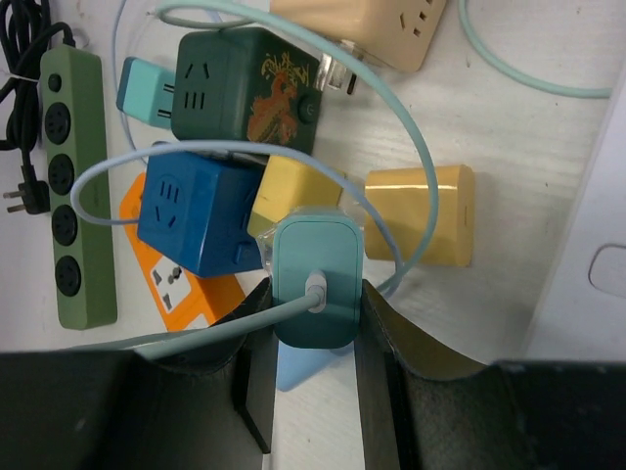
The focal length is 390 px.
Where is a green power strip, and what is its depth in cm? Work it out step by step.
Position in the image: (74, 134)
Edge pixels: (69, 46), (86, 328)
Apparent span = √((86 − 69)² + (328 − 46)²) = 283 px
Real span ≈ 24.2 cm
Depth = focal length × real span / apparent span = 390 × 24.2 / 283 = 33.3 cm
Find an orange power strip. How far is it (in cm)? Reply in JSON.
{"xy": [190, 301], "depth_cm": 24.1}
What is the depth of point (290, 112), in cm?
19.5
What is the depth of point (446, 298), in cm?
18.2
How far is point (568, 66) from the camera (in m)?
0.150
